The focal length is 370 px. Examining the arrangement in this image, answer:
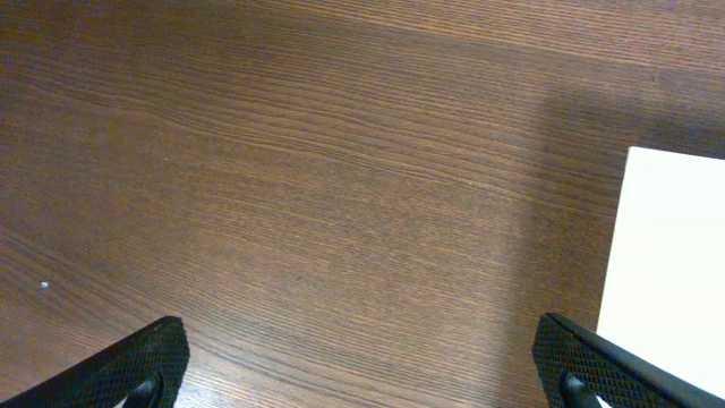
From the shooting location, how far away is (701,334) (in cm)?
19.4

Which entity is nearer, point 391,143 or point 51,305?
point 391,143

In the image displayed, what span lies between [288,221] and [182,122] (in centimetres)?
12.0

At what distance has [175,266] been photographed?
0.284 metres

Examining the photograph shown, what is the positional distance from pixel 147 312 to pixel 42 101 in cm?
20.8

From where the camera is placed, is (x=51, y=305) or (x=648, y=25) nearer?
(x=648, y=25)

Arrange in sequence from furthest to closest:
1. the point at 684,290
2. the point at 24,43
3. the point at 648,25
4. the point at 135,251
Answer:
1. the point at 24,43
2. the point at 135,251
3. the point at 648,25
4. the point at 684,290

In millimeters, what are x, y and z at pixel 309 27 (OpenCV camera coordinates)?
(-42, -137, 283)

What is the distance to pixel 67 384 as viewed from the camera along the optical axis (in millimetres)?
61

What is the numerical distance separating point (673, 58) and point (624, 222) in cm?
13.2

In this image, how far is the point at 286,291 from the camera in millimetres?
269

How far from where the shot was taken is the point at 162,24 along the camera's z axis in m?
0.304

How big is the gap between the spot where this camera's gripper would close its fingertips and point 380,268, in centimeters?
16.5

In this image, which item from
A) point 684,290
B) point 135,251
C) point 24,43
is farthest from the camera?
point 24,43

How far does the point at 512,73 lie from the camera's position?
256 millimetres

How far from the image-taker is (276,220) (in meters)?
0.275

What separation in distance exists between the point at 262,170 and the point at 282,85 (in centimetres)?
6.7

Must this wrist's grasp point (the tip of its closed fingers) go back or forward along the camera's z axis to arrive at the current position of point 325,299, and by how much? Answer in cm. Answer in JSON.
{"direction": "forward", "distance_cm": 16.9}

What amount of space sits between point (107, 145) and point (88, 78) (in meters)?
0.063

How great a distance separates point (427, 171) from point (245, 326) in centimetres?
17.5

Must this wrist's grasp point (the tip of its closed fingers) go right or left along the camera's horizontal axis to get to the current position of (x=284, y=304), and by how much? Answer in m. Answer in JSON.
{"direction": "left", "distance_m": 0.057}

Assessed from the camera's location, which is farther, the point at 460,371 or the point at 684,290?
the point at 460,371

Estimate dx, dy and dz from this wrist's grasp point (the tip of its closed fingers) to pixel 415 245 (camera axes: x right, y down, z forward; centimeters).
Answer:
(3.7, -0.6, 16.2)

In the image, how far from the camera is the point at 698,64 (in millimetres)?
238

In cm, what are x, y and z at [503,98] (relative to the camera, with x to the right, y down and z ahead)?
(9.8, -7.5, 25.6)

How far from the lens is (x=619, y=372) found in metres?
0.066

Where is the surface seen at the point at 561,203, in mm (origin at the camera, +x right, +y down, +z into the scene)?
(132, -1, 244)
